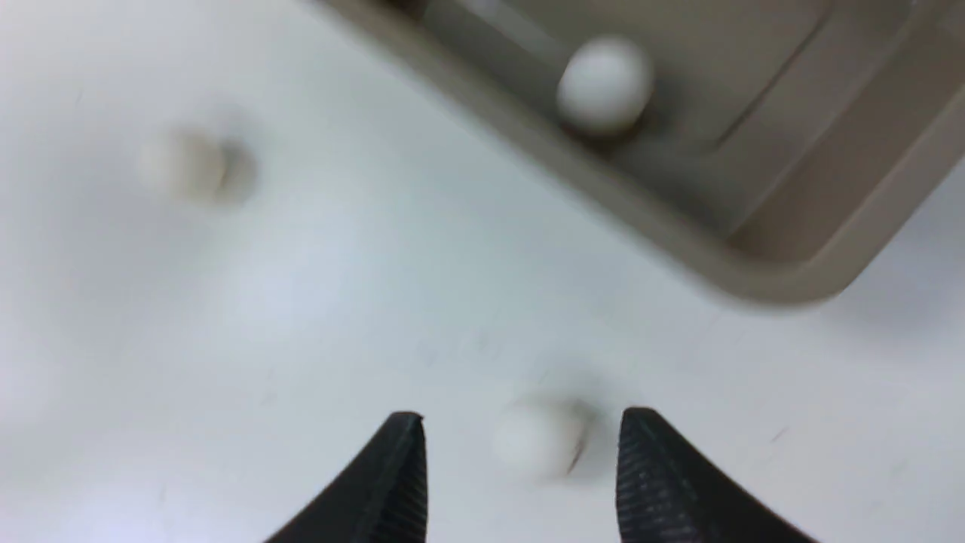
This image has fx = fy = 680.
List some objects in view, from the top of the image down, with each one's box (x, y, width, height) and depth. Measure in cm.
1. gray tray: [325, 0, 640, 303], 31.9 cm
2. white ball: [557, 36, 97, 100], 28.8 cm
3. white ball: [139, 128, 88, 73], 34.6 cm
4. white ball: [493, 397, 97, 83], 29.0 cm

